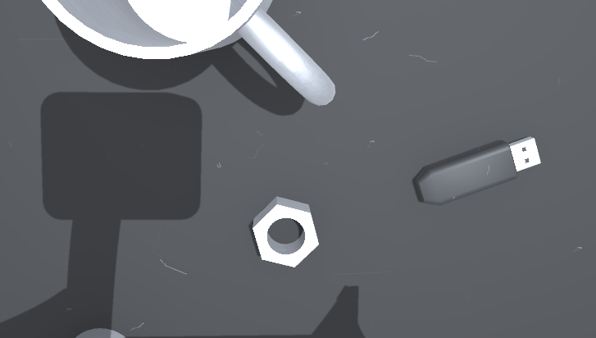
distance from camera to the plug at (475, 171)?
It's 0.257 m away.

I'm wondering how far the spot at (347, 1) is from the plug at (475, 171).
I get 0.091 m.

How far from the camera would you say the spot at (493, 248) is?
About 0.277 m.

